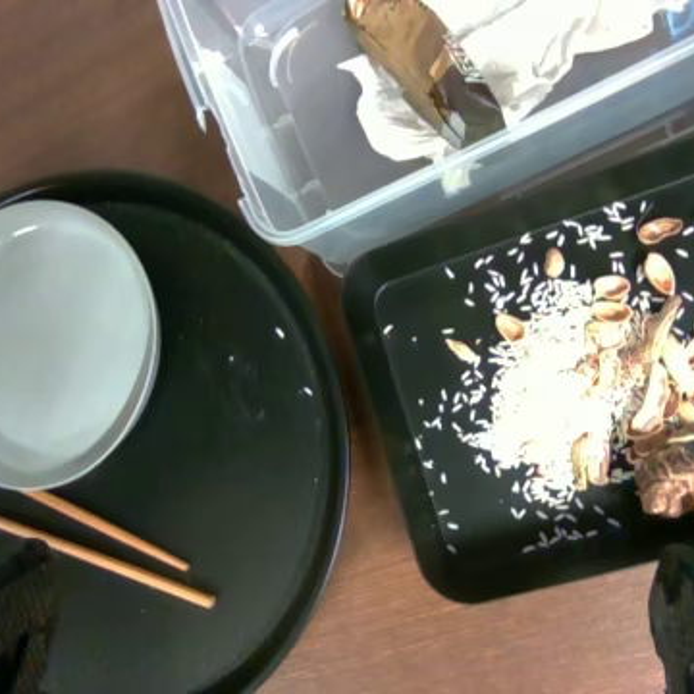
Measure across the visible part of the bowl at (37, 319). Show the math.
Real span ≈ 18.9 cm
Edges: (35, 201), (35, 488)
Span in the image = 488 - 201 = 287 px
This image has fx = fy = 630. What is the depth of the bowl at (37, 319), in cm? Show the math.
Distance from the camera = focal length * real span / span in the image = 630 * 18.9 / 287 = 41.5 cm
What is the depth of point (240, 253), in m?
0.391
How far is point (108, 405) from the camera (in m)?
0.404
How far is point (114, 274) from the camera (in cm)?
41.0
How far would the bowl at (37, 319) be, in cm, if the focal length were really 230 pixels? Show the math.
Distance from the camera = focal length * real span / span in the image = 230 * 18.9 / 287 = 15.1 cm
